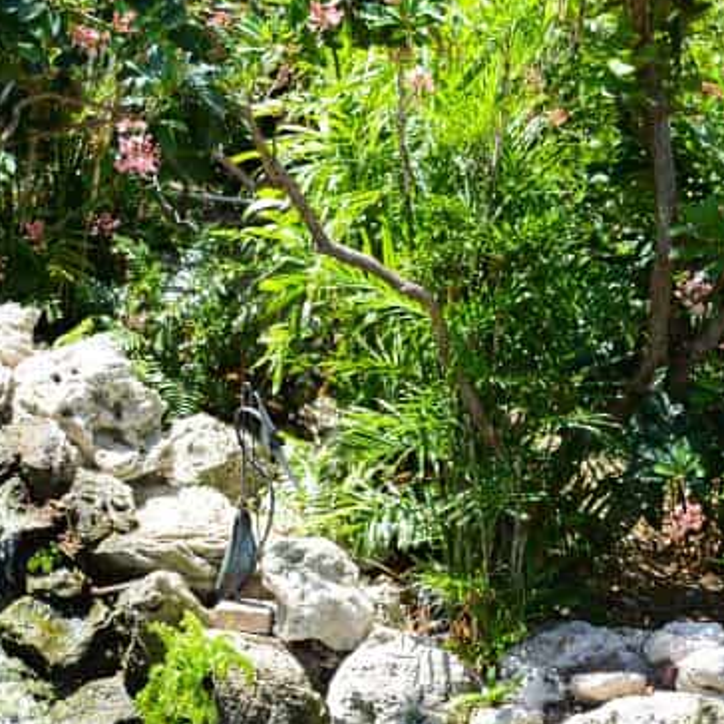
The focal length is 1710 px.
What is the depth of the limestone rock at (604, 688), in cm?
673.4
